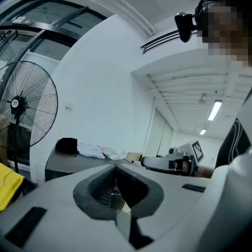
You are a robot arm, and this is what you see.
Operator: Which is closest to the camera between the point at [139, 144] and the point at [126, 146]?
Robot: The point at [126, 146], by the look of it.
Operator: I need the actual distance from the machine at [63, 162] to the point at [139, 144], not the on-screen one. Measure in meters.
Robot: Estimated: 1.72 meters.
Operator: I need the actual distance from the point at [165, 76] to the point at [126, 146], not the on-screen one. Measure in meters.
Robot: About 1.93 meters apart.
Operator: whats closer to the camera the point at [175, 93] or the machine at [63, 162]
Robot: The machine at [63, 162] is nearer.
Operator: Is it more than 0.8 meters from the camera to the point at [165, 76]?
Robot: Yep.
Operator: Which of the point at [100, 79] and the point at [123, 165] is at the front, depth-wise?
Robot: That would be the point at [123, 165].
